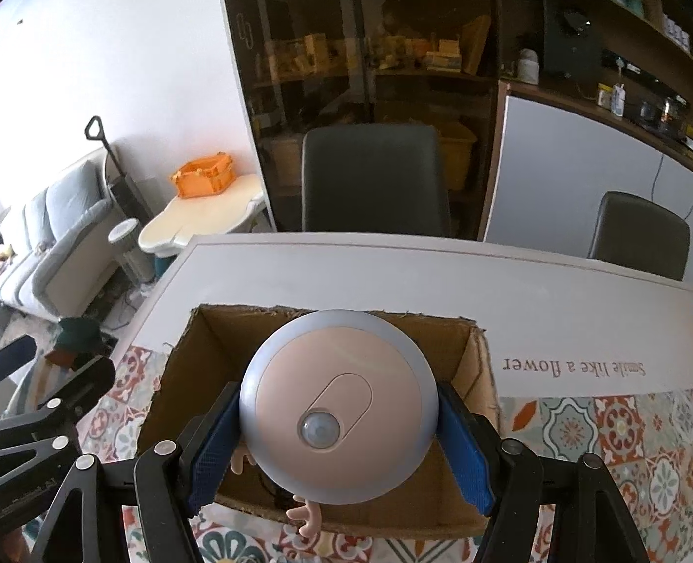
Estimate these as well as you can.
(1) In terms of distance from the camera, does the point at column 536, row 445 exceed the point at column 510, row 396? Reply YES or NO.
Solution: NO
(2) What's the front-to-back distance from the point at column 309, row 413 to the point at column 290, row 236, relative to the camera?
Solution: ~48.5 centimetres
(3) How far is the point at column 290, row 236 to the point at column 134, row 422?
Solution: ~42.2 centimetres
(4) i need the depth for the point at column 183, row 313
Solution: ~45.1 centimetres
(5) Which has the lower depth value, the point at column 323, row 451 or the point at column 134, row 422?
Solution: the point at column 323, row 451
